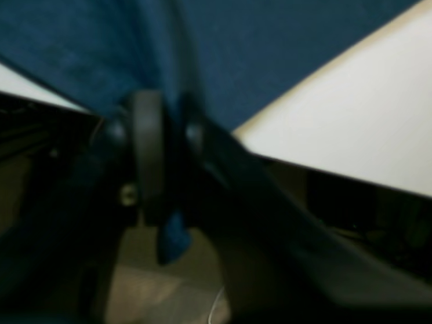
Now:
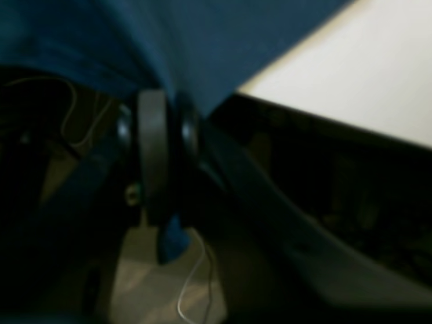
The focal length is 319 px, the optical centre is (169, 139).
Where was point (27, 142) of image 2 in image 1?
[57, 155]
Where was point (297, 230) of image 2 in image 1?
on the gripper
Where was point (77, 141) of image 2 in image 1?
hidden
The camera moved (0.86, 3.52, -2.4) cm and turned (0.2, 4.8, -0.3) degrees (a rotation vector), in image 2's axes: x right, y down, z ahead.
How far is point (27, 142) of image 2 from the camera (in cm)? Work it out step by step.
In image 1: (57, 155)
Lens distortion: small
With the camera's turn undone = (57, 155) rotated by (-0.2, -4.8, 0.3) degrees = (26, 156)
Disparity in y = 156 - 142 = 14 px
Pixels from centre = 156 - 139 = 17 px
Depth = (focal length × move down - pixels from centre × move ahead) / disparity = (319 × 3.52 - 17 × (-2.4)) / 14 = (1122.88 - (-40.8)) / 14 = 1163.68 / 14 = 83.1 cm
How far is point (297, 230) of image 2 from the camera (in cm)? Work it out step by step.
In image 1: it moves with the camera, so can't triangulate
Depth by eye ≈ 6.1 cm
